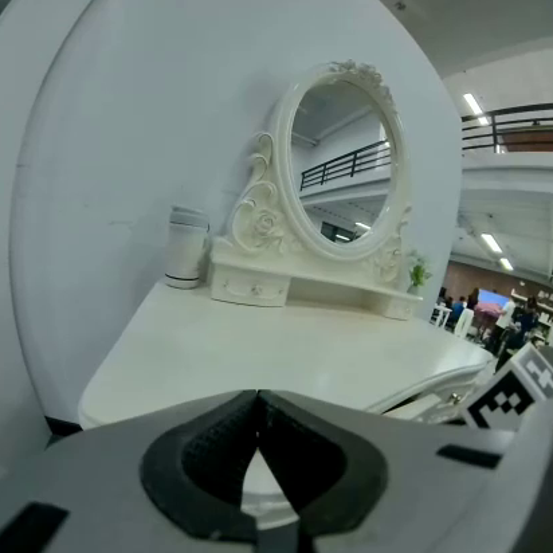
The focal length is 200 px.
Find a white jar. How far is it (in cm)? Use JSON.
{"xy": [185, 246], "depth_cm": 43.2}
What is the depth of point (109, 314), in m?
0.51
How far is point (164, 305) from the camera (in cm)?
34.6
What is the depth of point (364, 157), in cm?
58.7
